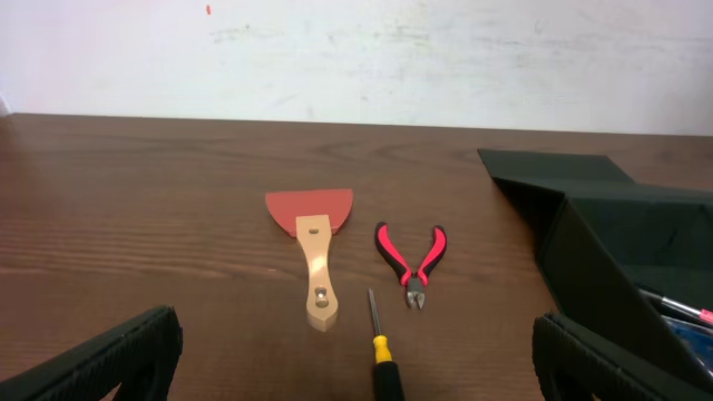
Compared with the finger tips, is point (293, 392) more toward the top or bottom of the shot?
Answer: Point (293, 392) is nearer the bottom of the shot than the finger tips.
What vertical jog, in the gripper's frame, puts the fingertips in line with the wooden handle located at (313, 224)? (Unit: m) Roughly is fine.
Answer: It's 0.11 meters down.
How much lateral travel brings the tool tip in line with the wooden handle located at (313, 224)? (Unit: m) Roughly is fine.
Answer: From here, 0.05 meters left.
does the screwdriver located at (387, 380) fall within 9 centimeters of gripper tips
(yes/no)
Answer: No.
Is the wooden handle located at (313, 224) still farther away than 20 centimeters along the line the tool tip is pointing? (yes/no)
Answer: Yes.
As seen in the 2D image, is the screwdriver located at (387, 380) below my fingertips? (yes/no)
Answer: Yes.
